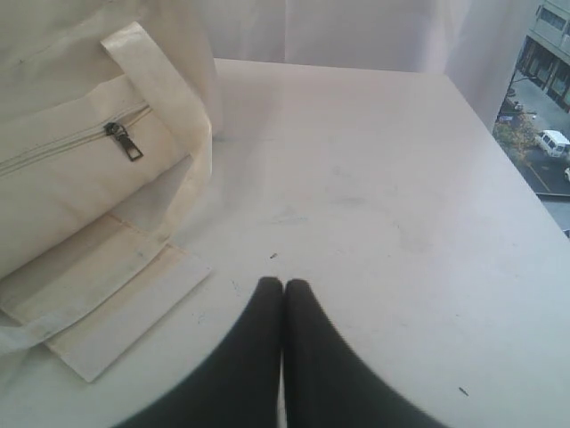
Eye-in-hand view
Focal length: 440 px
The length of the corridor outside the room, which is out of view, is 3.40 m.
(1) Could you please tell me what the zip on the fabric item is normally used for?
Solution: Opening and closing it.
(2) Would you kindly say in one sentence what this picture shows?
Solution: It shows a light-coloured table with a cream zipped fabric item on the left, dark gripper fingers at the bottom and a glimpse of a street at the upper right.
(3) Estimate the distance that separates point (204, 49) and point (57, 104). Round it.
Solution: Just about 13 cm.
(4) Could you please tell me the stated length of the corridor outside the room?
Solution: The corridor's stated length is 3.40 m.
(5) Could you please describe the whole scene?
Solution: A pale, mostly empty tabletop fills much of the view, with a cream fabric item that has a zip and a strap on the left. Two dark gripper fingers reach in from the bottom edge. A sheer whitish covering hangs behind the table, and a street with a white vehicle and part of a building can be seen at the upper right.
